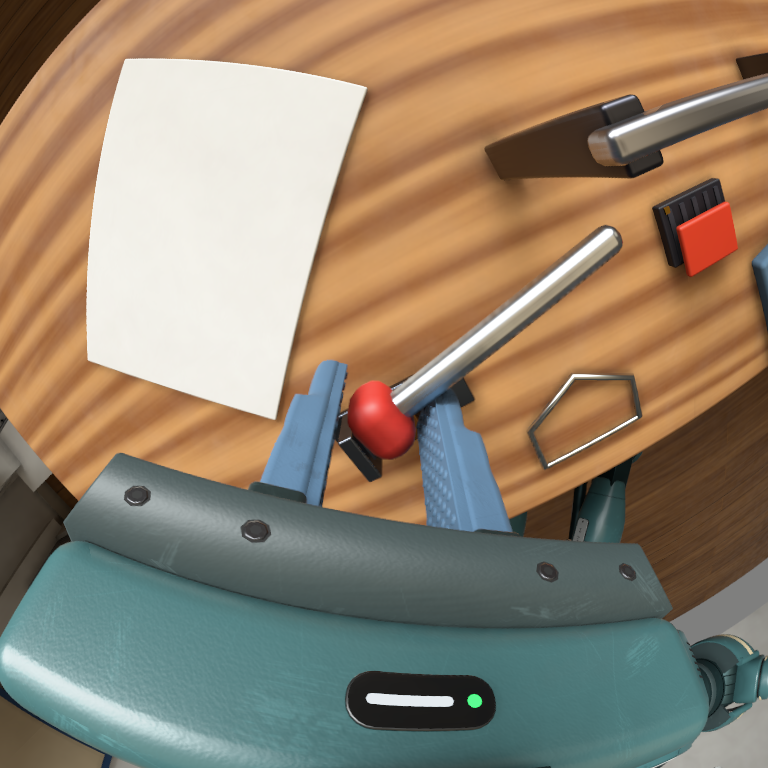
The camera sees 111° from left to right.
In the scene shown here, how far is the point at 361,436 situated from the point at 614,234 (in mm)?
109

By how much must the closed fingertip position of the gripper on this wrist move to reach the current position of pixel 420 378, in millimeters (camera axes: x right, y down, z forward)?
(12, -6, -21)

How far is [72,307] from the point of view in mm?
311

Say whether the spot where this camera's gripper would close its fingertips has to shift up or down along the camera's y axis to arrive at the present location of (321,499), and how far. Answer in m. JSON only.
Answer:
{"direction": "down", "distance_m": 0.022}

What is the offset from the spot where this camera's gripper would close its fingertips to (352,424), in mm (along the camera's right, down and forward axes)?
(-10, 9, -22)

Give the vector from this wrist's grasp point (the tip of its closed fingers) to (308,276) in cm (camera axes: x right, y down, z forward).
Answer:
(-6.0, -9.0, 15.0)

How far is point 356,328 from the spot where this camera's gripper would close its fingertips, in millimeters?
183

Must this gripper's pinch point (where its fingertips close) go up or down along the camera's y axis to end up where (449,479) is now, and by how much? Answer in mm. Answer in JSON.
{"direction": "down", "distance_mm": 21}

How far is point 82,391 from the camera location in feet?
1.169

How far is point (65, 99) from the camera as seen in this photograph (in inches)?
8.38

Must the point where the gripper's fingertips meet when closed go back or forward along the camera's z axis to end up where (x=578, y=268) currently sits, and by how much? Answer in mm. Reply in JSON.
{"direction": "back", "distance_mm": 39}

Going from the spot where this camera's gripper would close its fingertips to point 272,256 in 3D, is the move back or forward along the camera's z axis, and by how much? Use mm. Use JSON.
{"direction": "forward", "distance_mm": 142}

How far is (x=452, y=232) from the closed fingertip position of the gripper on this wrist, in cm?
19.1

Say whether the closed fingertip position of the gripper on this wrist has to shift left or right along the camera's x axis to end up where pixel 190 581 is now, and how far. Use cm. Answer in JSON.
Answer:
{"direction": "left", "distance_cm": 2.7}

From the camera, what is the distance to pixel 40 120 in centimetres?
21.7

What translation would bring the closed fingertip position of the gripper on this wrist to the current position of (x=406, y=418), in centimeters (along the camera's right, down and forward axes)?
(0.8, 0.7, -1.8)

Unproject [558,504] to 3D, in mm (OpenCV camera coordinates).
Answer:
(705, 487, 1442)

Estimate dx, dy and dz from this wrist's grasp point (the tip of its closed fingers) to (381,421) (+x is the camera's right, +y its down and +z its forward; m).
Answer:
(-0.001, 0.008, -0.025)
